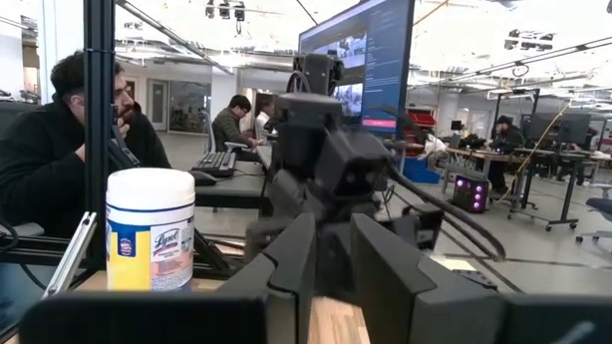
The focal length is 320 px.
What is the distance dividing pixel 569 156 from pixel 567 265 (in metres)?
1.553

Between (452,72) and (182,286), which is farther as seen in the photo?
(452,72)

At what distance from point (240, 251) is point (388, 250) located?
2.149 feet

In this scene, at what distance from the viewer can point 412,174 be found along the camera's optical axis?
577.7 centimetres

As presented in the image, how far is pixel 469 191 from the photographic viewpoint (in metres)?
4.629

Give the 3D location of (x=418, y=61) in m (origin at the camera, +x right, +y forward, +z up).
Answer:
(1.777, 5.107, 1.754)

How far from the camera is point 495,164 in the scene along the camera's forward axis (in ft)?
15.744

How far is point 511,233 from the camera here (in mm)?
3856

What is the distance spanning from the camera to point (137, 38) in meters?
4.965

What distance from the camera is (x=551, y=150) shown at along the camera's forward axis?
4077mm

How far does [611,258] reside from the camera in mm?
3359

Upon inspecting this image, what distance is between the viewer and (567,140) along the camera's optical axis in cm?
395.0

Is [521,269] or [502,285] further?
[521,269]

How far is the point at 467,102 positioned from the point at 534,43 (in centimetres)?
123.9

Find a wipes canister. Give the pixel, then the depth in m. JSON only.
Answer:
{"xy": [151, 229], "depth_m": 0.384}

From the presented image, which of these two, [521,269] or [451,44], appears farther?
[451,44]

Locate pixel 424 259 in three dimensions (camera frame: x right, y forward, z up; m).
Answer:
(0.026, 0.072, -0.020)

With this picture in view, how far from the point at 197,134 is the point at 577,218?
18.429 feet
